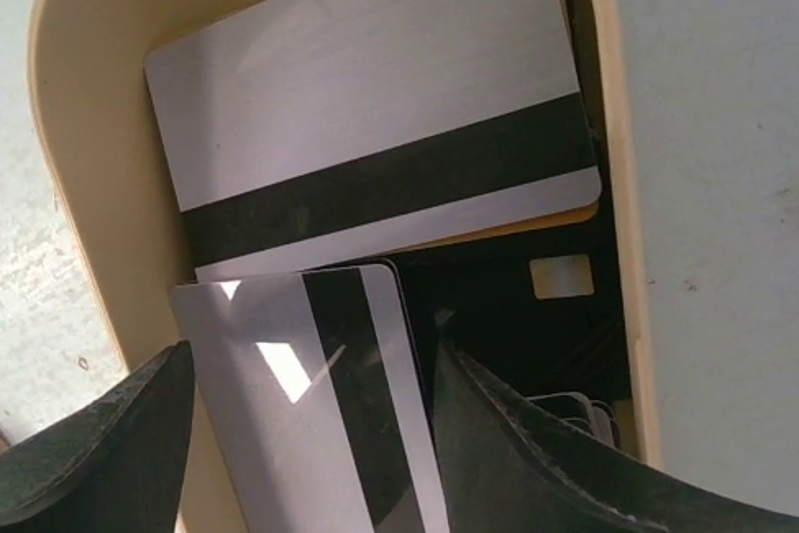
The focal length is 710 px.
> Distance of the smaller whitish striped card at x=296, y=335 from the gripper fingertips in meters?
0.007 m
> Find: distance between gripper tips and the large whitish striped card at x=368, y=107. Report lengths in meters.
0.053 m
